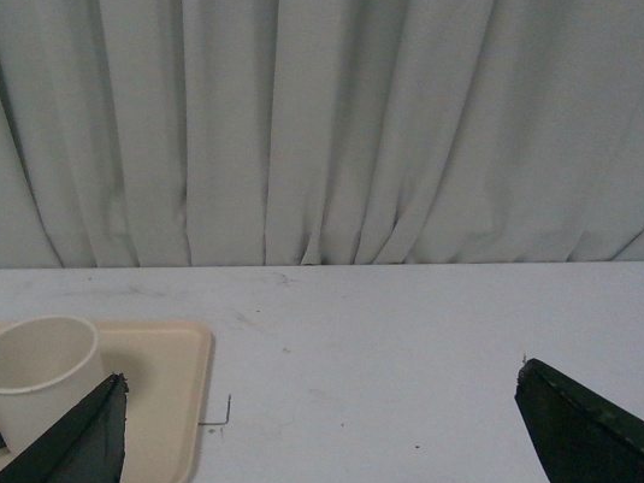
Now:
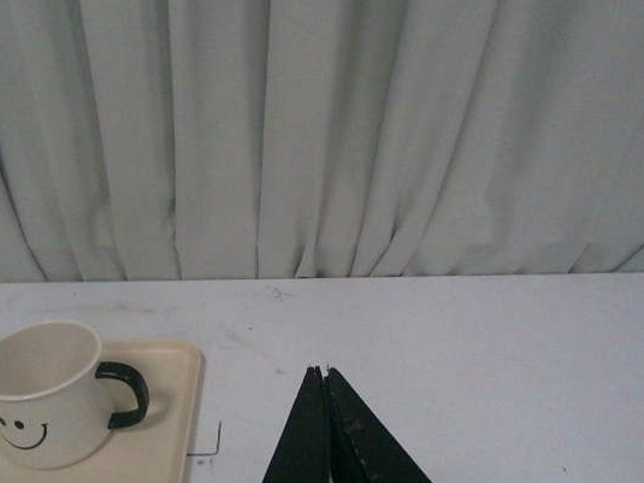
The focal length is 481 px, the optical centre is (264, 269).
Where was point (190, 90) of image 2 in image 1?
[202, 83]
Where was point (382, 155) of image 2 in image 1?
[384, 146]
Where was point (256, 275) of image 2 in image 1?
[264, 261]
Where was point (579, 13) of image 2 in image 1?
[574, 9]
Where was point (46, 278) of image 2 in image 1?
[62, 264]
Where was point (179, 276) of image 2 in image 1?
[190, 262]
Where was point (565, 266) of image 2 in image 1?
[563, 254]
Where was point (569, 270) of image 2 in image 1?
[568, 258]
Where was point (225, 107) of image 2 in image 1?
[235, 99]
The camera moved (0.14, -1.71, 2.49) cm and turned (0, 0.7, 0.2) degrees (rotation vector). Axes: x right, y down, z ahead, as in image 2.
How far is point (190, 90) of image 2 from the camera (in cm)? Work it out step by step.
Match in image 1: (202, 83)
Lens distortion: small
With the camera's turn undone = (202, 83) rotated by (0, -0.7, -0.2) degrees = (195, 83)
Disparity in y = 83 - 90 = -7 px, too small to triangulate
Estimated depth ≈ 47.3 cm
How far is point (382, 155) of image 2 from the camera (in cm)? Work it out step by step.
Match in image 1: (384, 146)
Lens distortion: small
With the camera's turn undone = (384, 146) rotated by (0, -0.7, -0.2) degrees = (377, 146)
Disparity in y = 146 - 155 = -9 px, too small to triangulate
Estimated depth ≈ 52.3 cm
